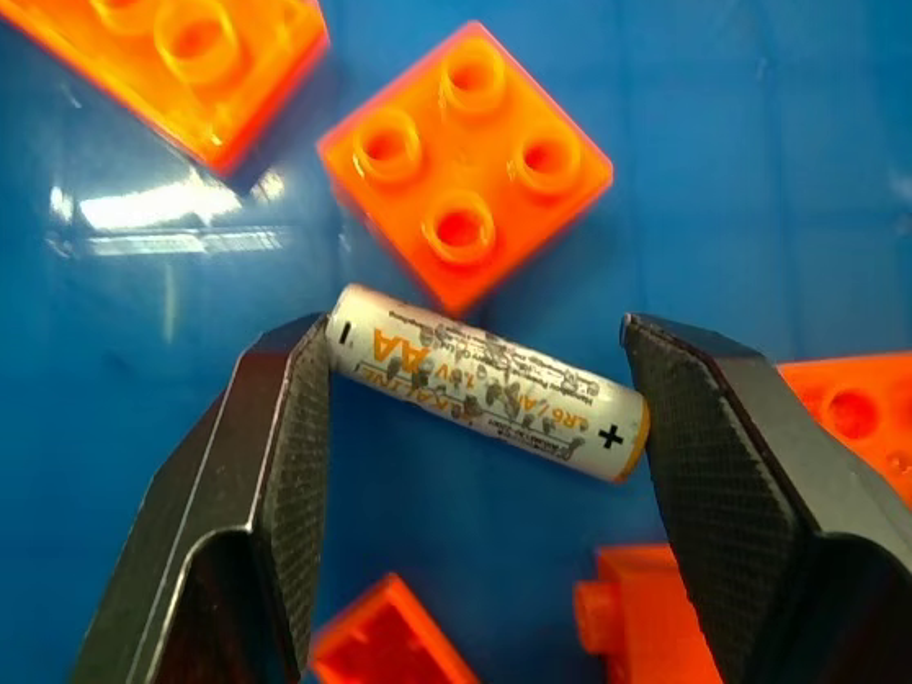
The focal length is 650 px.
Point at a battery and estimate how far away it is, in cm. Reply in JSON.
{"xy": [482, 403], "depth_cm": 9.5}
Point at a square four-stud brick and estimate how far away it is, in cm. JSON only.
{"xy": [463, 162], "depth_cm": 9.6}
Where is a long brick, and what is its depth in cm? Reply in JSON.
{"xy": [129, 22], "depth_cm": 9.8}
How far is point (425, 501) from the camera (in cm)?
10.5
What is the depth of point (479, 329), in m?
0.100
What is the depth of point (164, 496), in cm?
6.5
